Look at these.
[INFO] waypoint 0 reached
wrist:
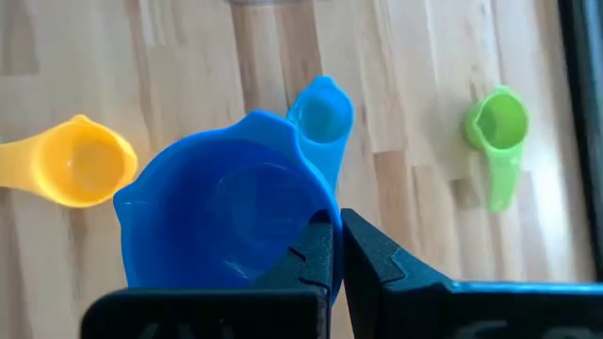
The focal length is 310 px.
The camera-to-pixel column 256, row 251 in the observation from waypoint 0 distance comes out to 13.5 centimetres.
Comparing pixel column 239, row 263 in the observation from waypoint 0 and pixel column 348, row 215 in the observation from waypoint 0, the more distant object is pixel column 239, row 263 in the observation from waypoint 0.
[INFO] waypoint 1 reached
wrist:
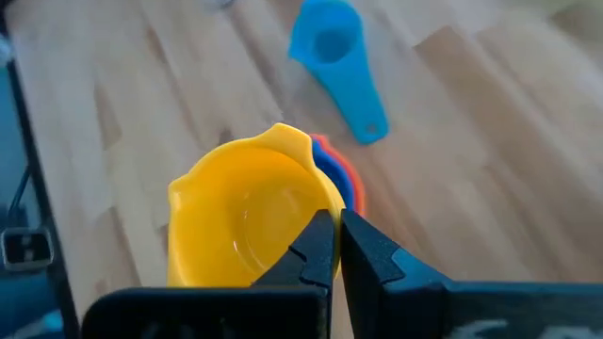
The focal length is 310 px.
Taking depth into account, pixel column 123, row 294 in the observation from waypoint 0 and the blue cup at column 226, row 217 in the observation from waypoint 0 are 10.2 centimetres apart.
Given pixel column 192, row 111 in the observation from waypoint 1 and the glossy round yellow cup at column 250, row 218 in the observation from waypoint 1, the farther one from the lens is pixel column 192, row 111 in the observation from waypoint 1.
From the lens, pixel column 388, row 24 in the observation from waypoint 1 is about 28.3 centimetres away.
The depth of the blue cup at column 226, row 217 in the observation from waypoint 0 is 13.5 centimetres.
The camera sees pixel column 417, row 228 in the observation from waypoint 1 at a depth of 24.6 centimetres.
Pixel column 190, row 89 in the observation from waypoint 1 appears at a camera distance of 34.4 centimetres.
